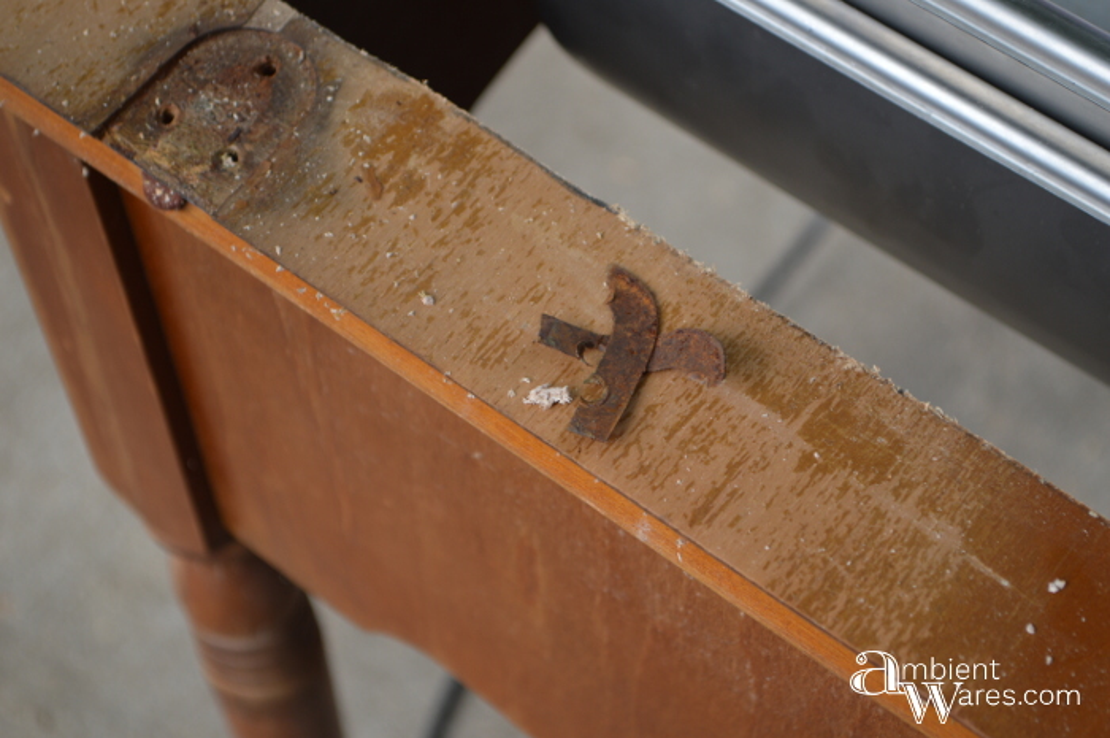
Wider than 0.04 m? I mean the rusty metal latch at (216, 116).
nope
